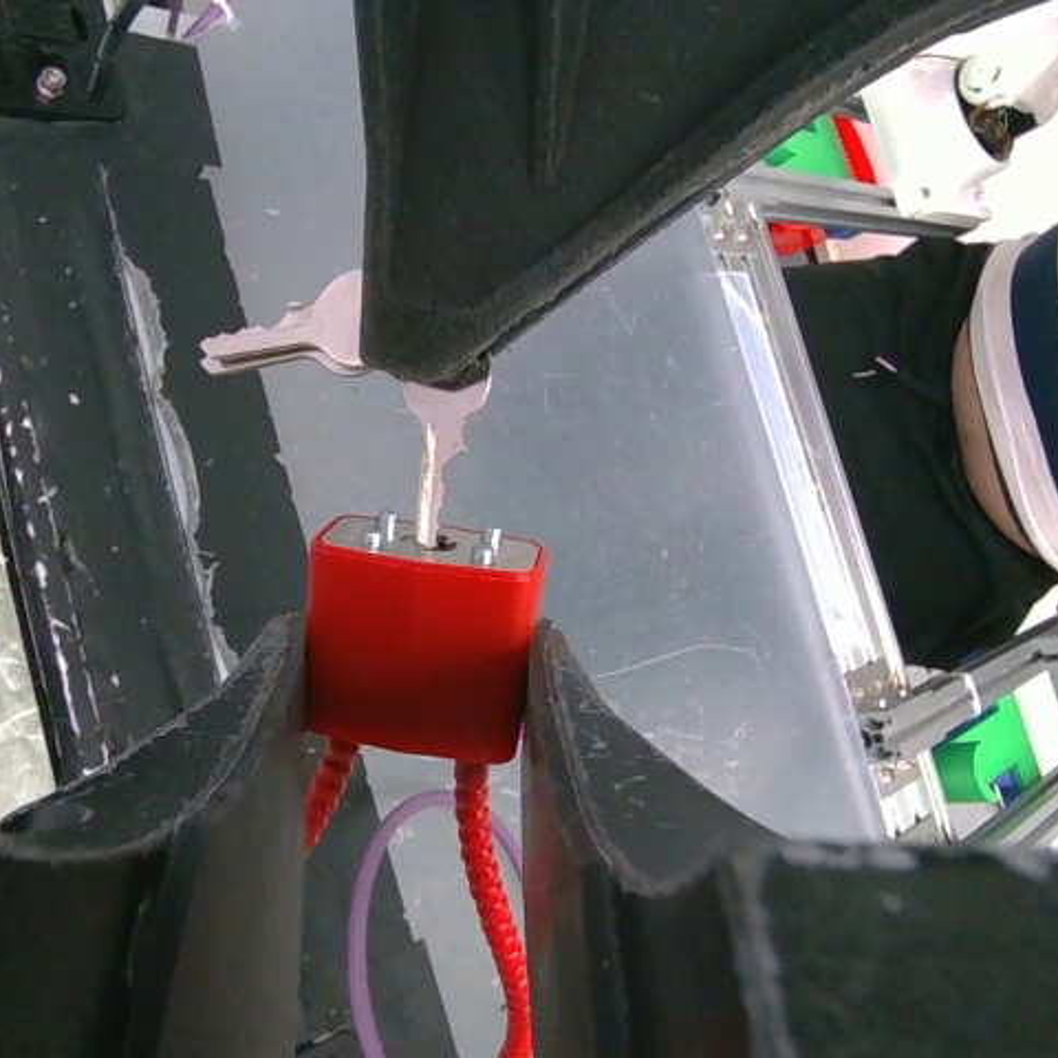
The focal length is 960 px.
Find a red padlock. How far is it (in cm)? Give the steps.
Location: (417, 611)
Edge pixels: (309, 620), (529, 654)
Apparent span = √((529 − 309)² + (654 − 620)²) = 223 px
Actual span ≈ 3.1 cm
Depth = focal length × actual span ÷ apparent span = 960 × 3.1 ÷ 223 = 13.3 cm
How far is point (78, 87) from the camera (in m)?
0.420
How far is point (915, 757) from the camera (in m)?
0.693
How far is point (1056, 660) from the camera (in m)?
0.807
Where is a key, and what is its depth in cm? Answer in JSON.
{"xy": [314, 336], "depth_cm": 13.9}
